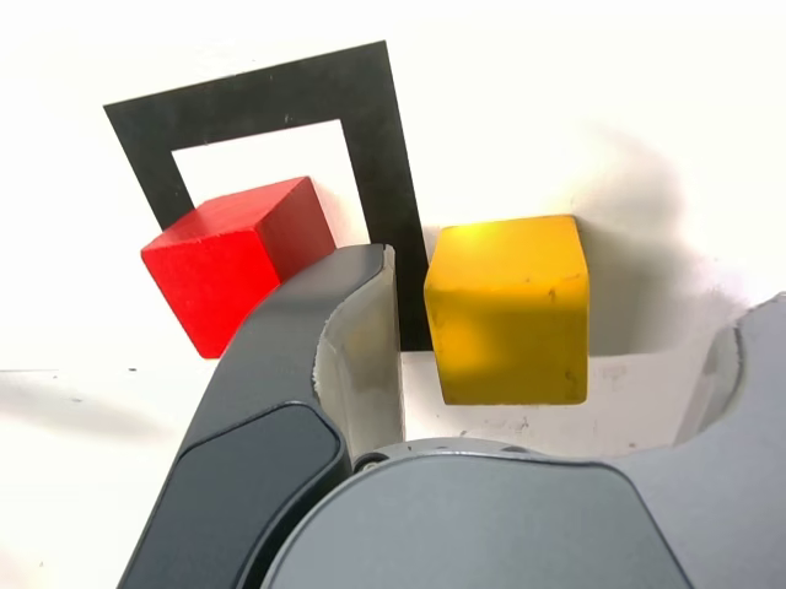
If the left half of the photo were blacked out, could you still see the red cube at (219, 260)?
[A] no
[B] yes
A
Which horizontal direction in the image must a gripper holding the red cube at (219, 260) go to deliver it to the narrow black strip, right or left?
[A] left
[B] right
B
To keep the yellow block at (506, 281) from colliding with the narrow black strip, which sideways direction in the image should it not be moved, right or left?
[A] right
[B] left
B
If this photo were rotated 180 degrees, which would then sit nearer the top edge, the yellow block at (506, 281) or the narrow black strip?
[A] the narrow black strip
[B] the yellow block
B
